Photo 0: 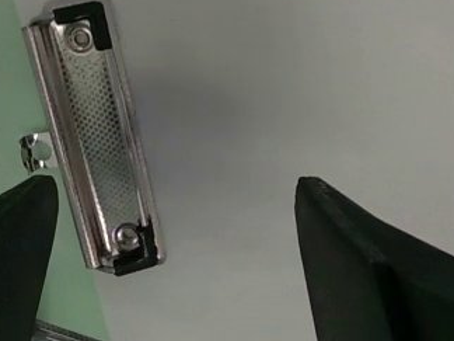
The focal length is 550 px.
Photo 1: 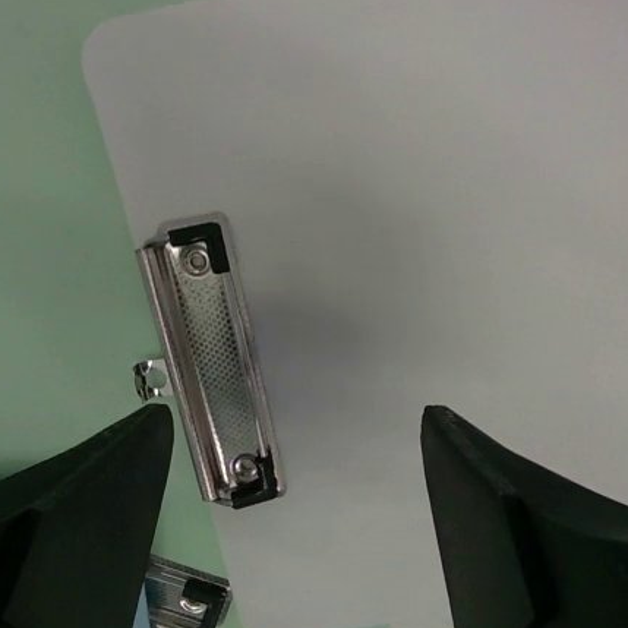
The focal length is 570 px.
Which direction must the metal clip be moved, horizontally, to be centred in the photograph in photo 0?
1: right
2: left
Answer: 1
